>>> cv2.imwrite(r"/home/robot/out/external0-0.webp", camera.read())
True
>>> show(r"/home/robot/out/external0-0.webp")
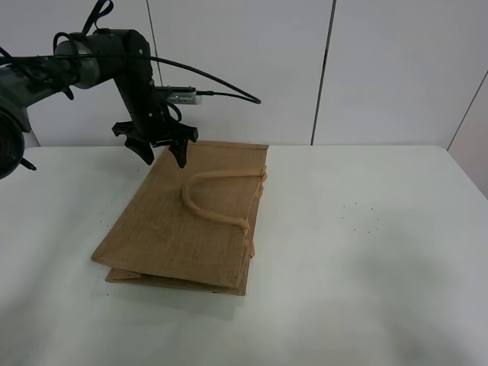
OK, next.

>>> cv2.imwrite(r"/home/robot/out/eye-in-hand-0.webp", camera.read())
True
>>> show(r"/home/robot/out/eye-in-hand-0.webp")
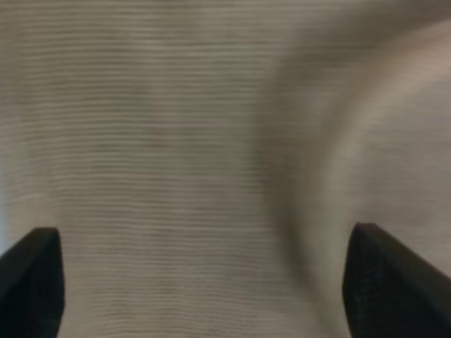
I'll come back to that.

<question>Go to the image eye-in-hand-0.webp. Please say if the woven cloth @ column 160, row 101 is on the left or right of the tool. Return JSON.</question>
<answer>{"result": "left"}</answer>
